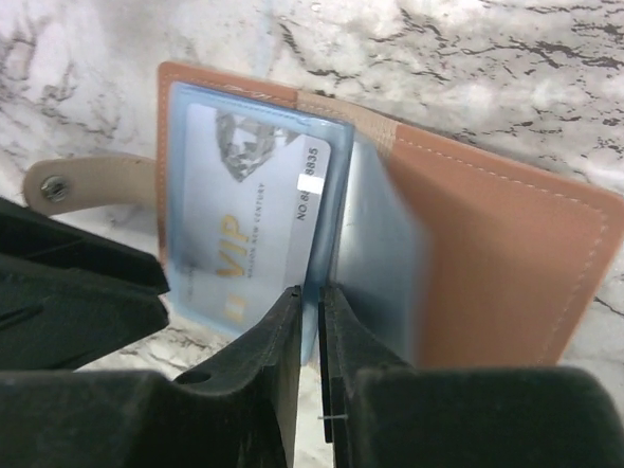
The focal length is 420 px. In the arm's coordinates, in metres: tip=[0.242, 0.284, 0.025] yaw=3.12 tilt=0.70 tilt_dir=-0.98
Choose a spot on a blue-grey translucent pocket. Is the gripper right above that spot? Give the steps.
Blue-grey translucent pocket: at (236, 148)
Where the gripper would land: (317, 295)
Gap right in the image ~ -0.027 m
Gap up in the image ~ 0.052 m
Image right, in the arm's axes = (cos(yaw), sin(yaw)) = (cos(3.12), sin(3.12)) = (-1.000, 0.022)
Image up, in the arm's axes = (-sin(yaw), cos(yaw)) = (-0.022, -1.000)
Move = gap right * image right + gap up * image up = -0.027 * (-1.000, 0.022) + 0.052 * (-0.022, -1.000) = (0.026, -0.053) m
Target = tip + move = (0.242, 0.284) + (0.026, -0.053) = (0.268, 0.231) m
Distance to move = sqrt(0.026**2 + (-0.053)**2) = 0.059 m
Lined up (within 0.02 m)? 0.059 >= 0.02, so no
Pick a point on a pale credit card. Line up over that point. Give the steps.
Pale credit card: at (255, 175)
Where the gripper would land: (317, 295)
Gap right in the image ~ -0.020 m
Gap up in the image ~ 0.044 m
Image right, in the arm's axes = (cos(yaw), sin(yaw)) = (cos(3.12), sin(3.12)) = (-1.000, 0.022)
Image up, in the arm's axes = (-sin(yaw), cos(yaw)) = (-0.022, -1.000)
Move = gap right * image right + gap up * image up = -0.020 * (-1.000, 0.022) + 0.044 * (-0.022, -1.000) = (0.019, -0.044) m
Target = tip + move = (0.242, 0.284) + (0.019, -0.044) = (0.261, 0.240) m
Distance to move = sqrt(0.019**2 + (-0.044)**2) = 0.048 m
Lined up to begin with (within 0.02 m)? 0.048 >= 0.02, so no
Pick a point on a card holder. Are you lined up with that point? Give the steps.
Card holder: at (525, 238)
Where the gripper would land: (317, 295)
Gap right in the image ~ 0.065 m
Gap up in the image ~ 0.028 m
Image right, in the arm's axes = (cos(yaw), sin(yaw)) = (cos(3.12), sin(3.12)) = (-1.000, 0.022)
Image up, in the arm's axes = (-sin(yaw), cos(yaw)) = (-0.022, -1.000)
Move = gap right * image right + gap up * image up = 0.065 * (-1.000, 0.022) + 0.028 * (-0.022, -1.000) = (-0.066, -0.027) m
Target = tip + move = (0.242, 0.284) + (-0.066, -0.027) = (0.176, 0.257) m
Distance to move = sqrt((-0.066)**2 + (-0.027)**2) = 0.071 m
Lined up (within 0.02 m)? 0.071 >= 0.02, so no
